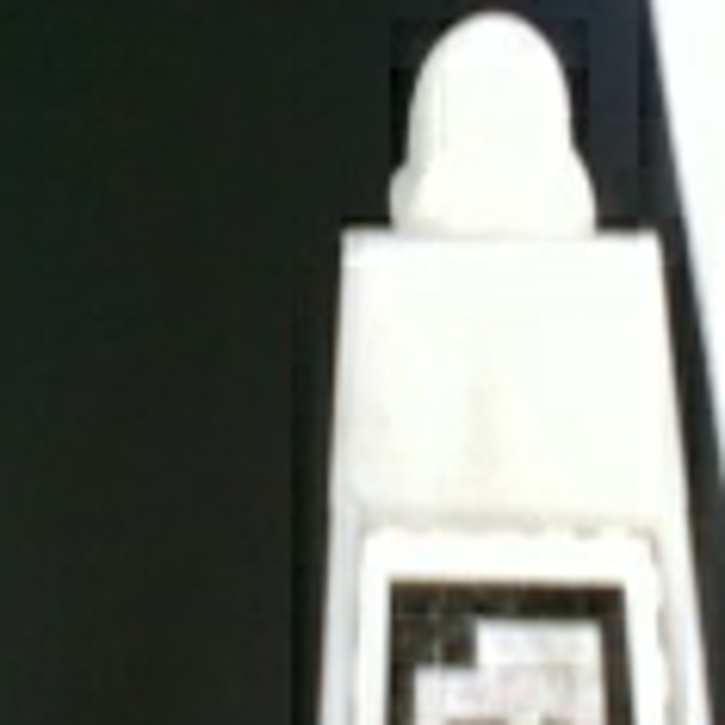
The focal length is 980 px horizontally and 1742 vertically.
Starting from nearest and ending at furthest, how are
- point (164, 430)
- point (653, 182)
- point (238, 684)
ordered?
point (238, 684)
point (164, 430)
point (653, 182)

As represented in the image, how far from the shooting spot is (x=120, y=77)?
0.234 meters

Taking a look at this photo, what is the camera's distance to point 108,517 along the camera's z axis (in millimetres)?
190

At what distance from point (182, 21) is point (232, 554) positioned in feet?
0.286

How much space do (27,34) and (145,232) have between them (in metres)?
0.048

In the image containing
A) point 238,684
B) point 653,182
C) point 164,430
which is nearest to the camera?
point 238,684

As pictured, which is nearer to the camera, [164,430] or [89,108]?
[164,430]

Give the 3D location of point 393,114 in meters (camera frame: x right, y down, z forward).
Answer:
(0.007, -0.032, 0.227)

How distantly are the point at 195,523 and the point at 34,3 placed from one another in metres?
0.096

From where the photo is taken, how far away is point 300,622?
0.594ft

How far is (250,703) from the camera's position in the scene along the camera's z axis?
0.175m

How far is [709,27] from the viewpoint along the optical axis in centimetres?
23.9

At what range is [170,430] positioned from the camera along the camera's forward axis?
198 millimetres

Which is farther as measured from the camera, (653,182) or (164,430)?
(653,182)

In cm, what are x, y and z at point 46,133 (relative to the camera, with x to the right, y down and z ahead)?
(-7.0, -2.9, 22.7)

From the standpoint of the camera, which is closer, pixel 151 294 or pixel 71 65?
pixel 151 294

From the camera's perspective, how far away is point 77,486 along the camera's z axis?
19.3cm

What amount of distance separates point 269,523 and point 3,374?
5.8 centimetres

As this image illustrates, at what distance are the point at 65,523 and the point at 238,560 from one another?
33mm

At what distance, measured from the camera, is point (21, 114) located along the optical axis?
0.753 ft

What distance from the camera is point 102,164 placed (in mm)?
224

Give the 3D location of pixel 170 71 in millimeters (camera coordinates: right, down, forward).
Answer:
(-44, -38, 234)

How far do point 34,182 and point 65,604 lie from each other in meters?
0.063
